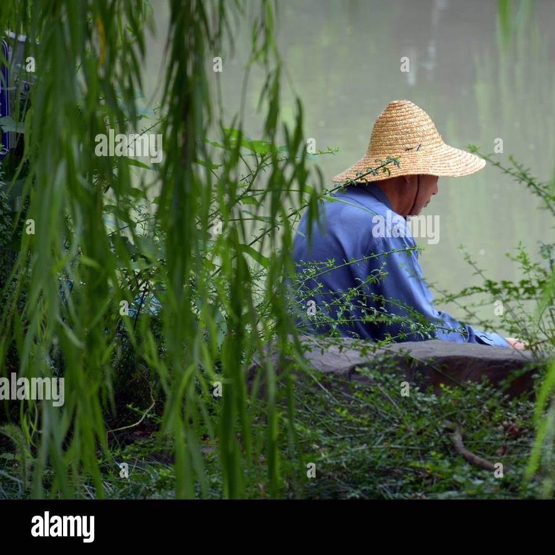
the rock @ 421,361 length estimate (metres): 0.9
